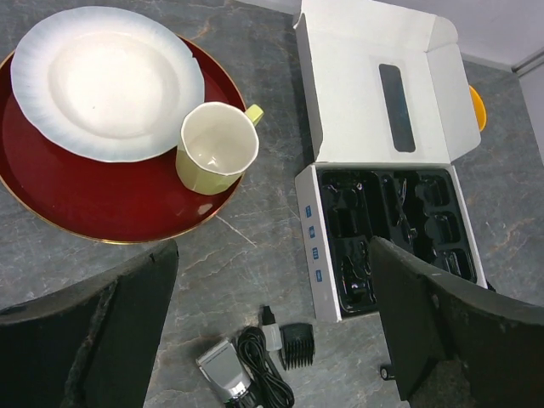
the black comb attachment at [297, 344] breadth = 4 cm
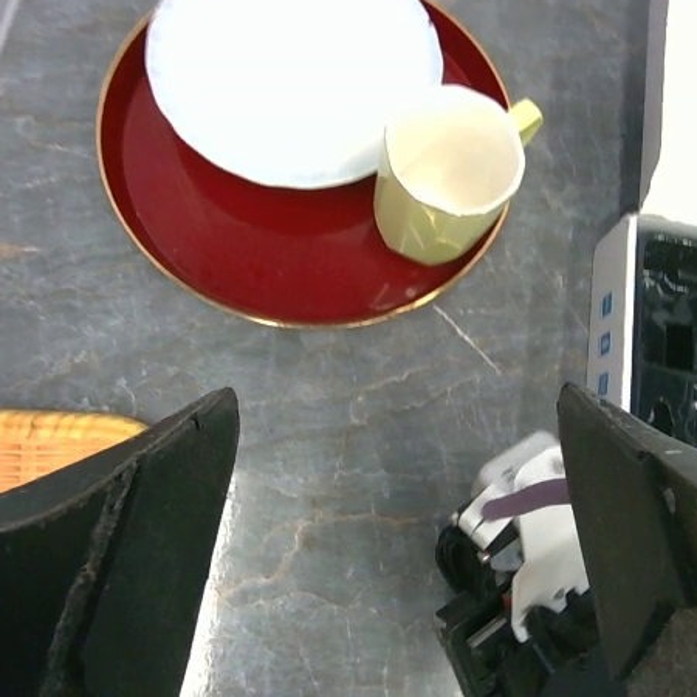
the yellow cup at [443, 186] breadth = 8 cm
